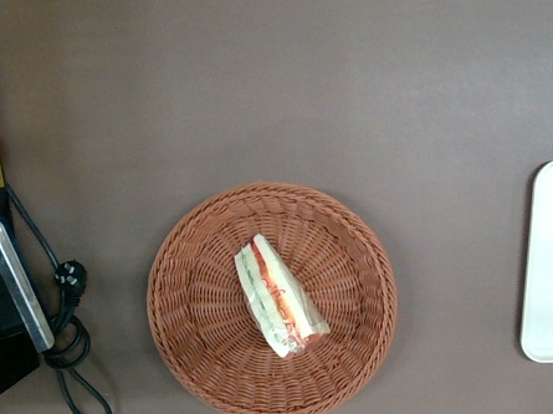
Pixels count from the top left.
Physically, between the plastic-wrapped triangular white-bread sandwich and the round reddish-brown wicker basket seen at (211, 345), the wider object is the round reddish-brown wicker basket.
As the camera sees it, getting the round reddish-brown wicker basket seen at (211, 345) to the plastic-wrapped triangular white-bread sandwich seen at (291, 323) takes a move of 11.1 cm to the right, 3.9 cm up and 11.9 cm back.
